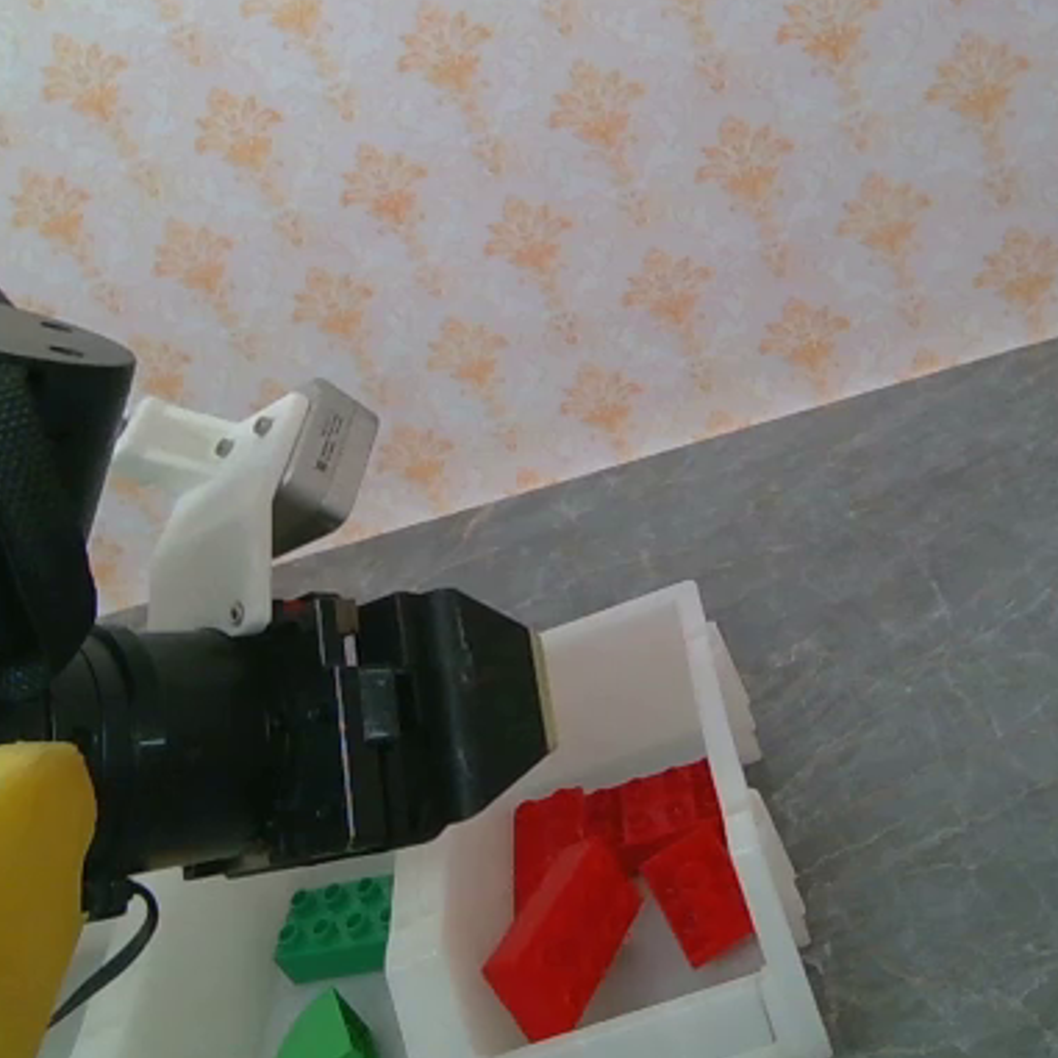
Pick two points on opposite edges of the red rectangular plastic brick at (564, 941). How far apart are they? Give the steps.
Actual size: about 3.6 cm
Edges: (523, 913), (605, 969)
Size in pixels = sqrt((605 - 523)^2 + (969 - 913)^2) = 99 px
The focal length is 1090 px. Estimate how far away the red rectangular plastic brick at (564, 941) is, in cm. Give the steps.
Depth = focal length * actual size / size in pixels = 1090 * 3.6 / 99 = 39.6 cm
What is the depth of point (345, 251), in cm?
69.8
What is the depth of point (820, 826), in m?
0.43
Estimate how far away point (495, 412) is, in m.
0.75
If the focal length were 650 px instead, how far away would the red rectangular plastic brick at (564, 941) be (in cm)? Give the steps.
Depth = focal length * actual size / size in pixels = 650 * 3.6 / 99 = 23.6 cm
